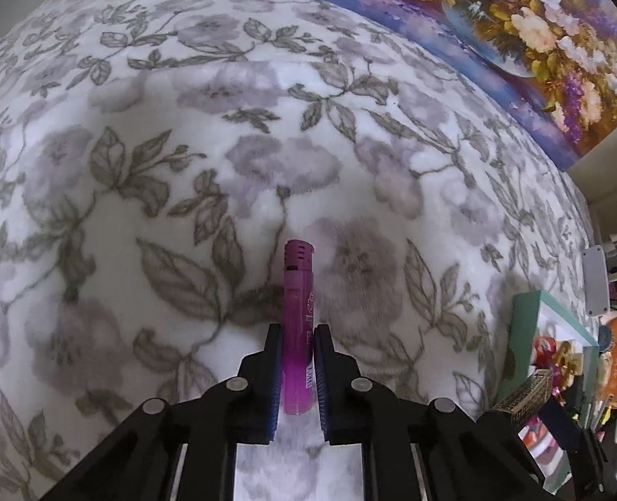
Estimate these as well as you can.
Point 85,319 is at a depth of 4.1 in.
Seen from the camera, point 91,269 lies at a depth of 4.4 in.
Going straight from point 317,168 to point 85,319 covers 6.4 in.
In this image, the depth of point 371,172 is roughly 7.0 in.
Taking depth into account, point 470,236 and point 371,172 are 3.9 in apart.
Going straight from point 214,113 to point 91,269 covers 4.9 in.
